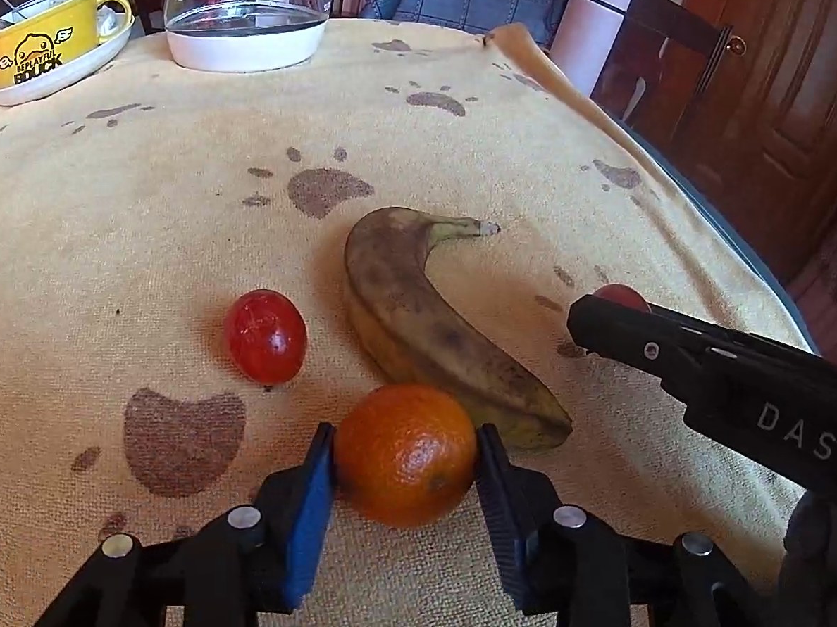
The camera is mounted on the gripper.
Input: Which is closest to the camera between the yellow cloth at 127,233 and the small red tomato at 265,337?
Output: small red tomato
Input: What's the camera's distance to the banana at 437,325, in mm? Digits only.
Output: 133
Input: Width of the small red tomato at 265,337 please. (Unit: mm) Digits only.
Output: 25
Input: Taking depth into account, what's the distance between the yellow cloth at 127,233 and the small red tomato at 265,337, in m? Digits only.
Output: 0.105
